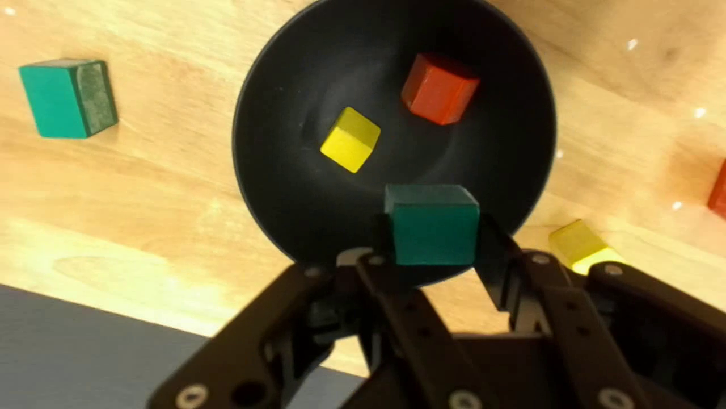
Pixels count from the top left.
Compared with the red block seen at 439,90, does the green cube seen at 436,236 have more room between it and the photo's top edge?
Yes
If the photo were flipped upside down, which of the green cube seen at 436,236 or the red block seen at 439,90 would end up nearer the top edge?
The green cube
